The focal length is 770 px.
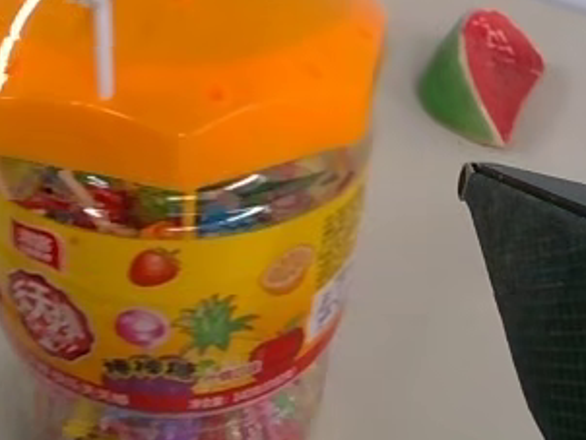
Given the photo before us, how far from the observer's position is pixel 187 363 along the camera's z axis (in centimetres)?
22.9

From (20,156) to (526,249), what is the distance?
13.7 centimetres

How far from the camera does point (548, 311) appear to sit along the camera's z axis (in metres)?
0.089

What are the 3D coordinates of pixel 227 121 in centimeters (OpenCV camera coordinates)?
(-1.6, -2.4, 18.1)

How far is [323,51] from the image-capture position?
0.194 meters

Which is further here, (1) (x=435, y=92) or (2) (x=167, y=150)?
(1) (x=435, y=92)

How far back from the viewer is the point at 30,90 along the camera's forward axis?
0.586 feet

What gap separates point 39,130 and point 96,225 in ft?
0.097

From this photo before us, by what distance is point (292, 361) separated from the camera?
9.75 inches

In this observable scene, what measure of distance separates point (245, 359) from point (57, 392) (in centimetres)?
6.4

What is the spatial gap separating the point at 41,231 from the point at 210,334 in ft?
0.188

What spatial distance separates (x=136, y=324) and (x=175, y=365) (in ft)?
0.067

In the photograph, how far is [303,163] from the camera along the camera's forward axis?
20.0 cm

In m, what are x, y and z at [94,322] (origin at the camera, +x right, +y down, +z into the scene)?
(-0.057, 0.030, 0.217)

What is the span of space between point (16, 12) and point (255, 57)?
0.067 m

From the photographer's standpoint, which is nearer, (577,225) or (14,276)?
(577,225)

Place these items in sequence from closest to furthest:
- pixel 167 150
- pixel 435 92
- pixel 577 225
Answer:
pixel 577 225, pixel 167 150, pixel 435 92

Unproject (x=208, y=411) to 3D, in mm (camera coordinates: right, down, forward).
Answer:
(-27, 60, 246)

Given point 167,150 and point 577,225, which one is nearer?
point 577,225

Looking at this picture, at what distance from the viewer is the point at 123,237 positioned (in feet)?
0.649

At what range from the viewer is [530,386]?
0.305 feet

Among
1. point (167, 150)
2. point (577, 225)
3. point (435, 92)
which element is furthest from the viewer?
point (435, 92)

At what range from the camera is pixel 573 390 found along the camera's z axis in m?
0.084
